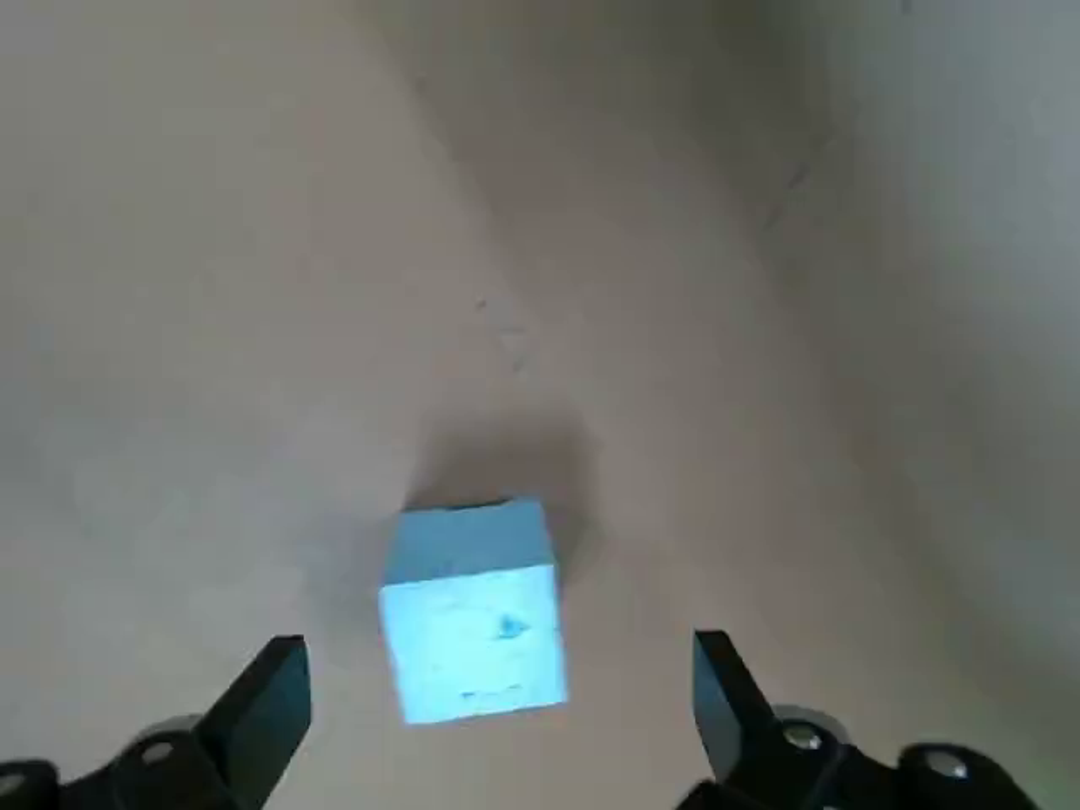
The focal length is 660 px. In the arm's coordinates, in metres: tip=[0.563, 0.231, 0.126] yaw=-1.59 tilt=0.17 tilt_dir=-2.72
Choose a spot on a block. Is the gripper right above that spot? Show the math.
Block: pixel (473, 606)
Spot straight below the gripper: (501, 460)
Gap right in the picture ≈ -0.011 m
Gap up in the picture ≈ -0.037 m
Picture right, in the arm's axes = (cos(yaw), sin(yaw)) = (cos(-1.59), sin(-1.59)) = (-0.019, -1.000)
Picture up, in the arm's axes = (-sin(yaw), cos(yaw)) = (1.000, -0.019)
Move = gap right * picture right + gap up * picture up = -0.011 * (-0.019, -1.000) + (-0.037) * (1.000, -0.019) = (-0.037, 0.012) m
Goal = tip + move = (0.563, 0.231) + (-0.037, 0.012) = (0.526, 0.243) m
Distance to move = sqrt((-0.037)^2 + 0.012^2) = 0.039 m
Lined up (within 0.02 m)? 0.039 >= 0.02, so no
